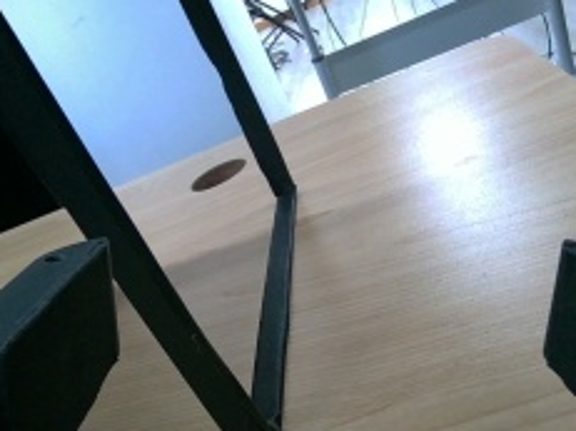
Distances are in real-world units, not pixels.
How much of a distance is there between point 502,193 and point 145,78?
167.0cm

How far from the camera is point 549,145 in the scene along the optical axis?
0.27 meters

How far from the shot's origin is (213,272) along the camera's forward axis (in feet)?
0.98

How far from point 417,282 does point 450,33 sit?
1699 millimetres

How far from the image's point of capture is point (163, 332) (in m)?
0.15

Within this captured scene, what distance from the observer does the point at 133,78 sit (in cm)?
176.3

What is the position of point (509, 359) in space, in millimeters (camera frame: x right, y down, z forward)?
(68, 45, 165)

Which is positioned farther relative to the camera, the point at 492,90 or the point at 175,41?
the point at 175,41

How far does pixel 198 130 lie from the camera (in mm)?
1826

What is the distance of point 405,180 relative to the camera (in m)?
0.30

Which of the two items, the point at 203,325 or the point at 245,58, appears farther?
the point at 245,58

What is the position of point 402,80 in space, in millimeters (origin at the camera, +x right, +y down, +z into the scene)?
(94, -111, 452)

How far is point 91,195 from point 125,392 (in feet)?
0.45

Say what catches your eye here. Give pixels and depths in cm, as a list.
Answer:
- table (455, 225): 24.1 cm

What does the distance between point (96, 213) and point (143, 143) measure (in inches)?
71.08

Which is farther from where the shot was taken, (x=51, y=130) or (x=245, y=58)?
(x=245, y=58)

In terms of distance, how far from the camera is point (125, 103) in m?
1.80

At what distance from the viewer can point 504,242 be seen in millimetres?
216
